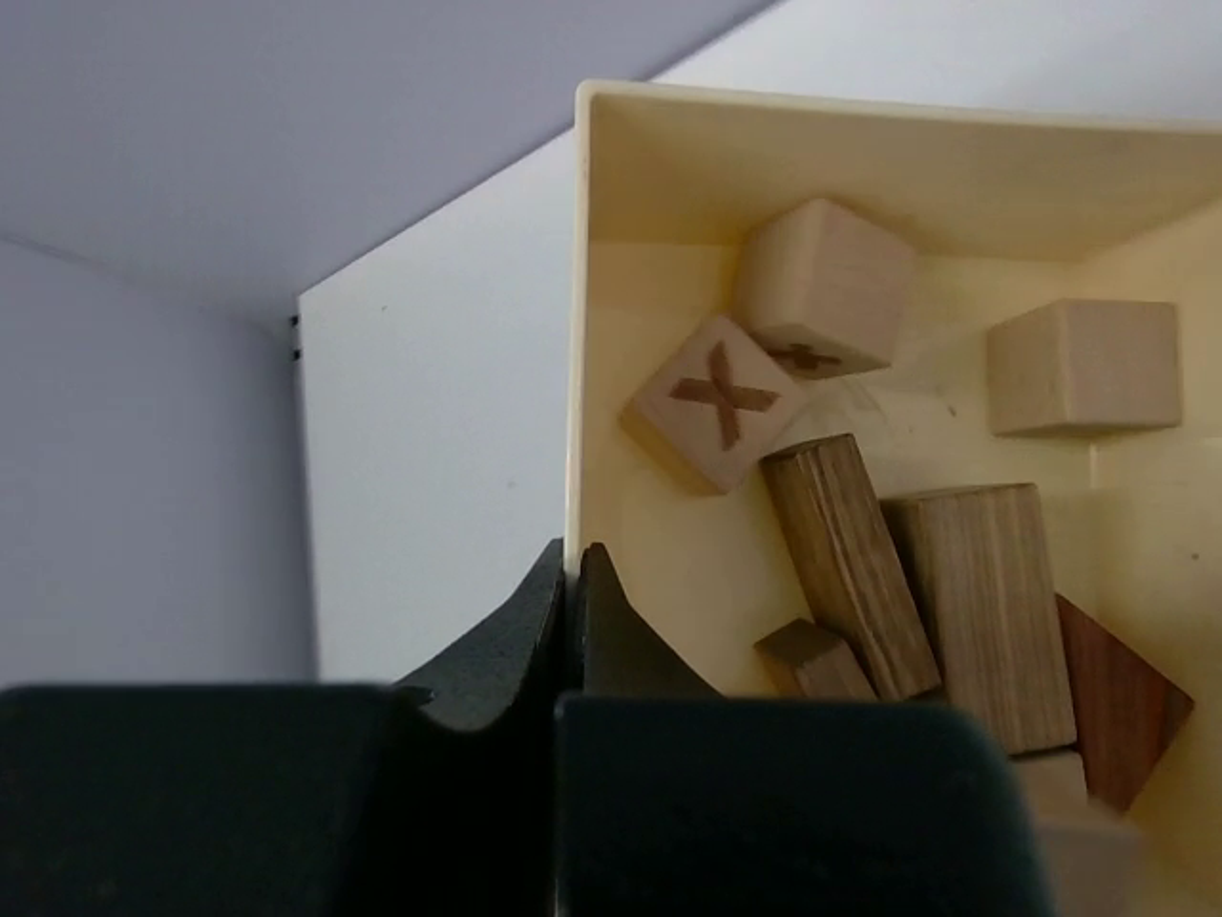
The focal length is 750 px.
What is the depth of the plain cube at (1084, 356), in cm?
17.4
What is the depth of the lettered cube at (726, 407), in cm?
17.4
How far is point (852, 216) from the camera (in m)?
0.169
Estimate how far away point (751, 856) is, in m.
0.029
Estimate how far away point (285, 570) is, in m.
0.541
